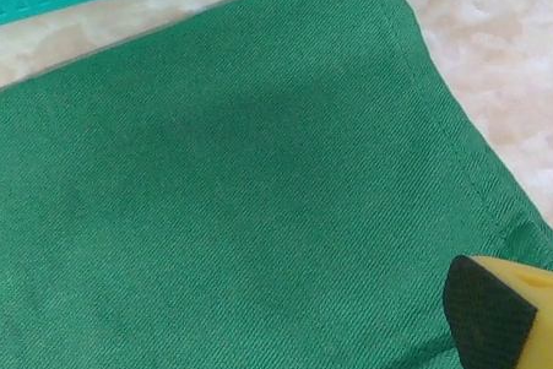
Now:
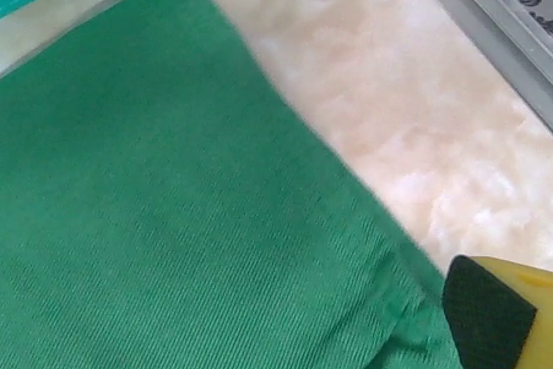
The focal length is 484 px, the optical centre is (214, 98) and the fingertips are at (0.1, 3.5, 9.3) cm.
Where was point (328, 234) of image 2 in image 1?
[468, 199]
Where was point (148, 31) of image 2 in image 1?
out of view
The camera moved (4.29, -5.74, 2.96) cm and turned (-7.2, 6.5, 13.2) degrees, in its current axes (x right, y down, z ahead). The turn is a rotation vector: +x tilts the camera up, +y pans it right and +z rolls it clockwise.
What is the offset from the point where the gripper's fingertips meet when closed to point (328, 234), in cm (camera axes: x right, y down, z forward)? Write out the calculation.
Same point in image 1: (468, 199)
Lens distortion: small
With the camera's turn undone = (468, 199) rotated by (7.2, -6.5, -13.2) degrees = (408, 83)
Disparity in y = 83 − 234 = -151 px
Pixels from centre = 83 − 98 = -15 px
Depth = (focal length × move down − pixels from centre × move ahead) ÷ disparity = (484 × (-5.74) − (-15) × 2.96) ÷ (-151) = (-2778.16 − (-44.4)) ÷ (-151) = -2733.76 ÷ (-151) = 18.1 cm
Right of the camera = (x − centre x) × depth ÷ focal length = (328 − 214) × 18.1 ÷ 484 = 4.3 cm
Down from the camera = (y − centre y) × depth ÷ focal length = (234 − 98) × 18.1 ÷ 484 = 5.1 cm
From the fingertips = (right, down, depth) − fingertips = (4.3, 5.1, 18.1) − (0.1, 3.5, 9.3) = (4.2, 1.6, 8.8) cm
Would the fingertips close on that exact spot? no
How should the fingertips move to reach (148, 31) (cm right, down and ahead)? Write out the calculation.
Same point in image 1: out of view, so can't triangulate
Depth ≈ 20.2 cm
Right of the camera = (x − centre x) × depth ÷ focal length = (148 − 214) × 20.2 ÷ 484 = -2.8 cm
Down from the camera = (y − centre y) × depth ÷ focal length = (31 − 98) × 20.2 ÷ 484 = -2.8 cm
From the fingertips = (right, down, depth) − fingertips = (-2.8, -2.8, 20.2) − (0.1, 3.5, 9.3) = (-2.9, -6.3, 10.9) cm
Would the fingertips close on that exact spot? no
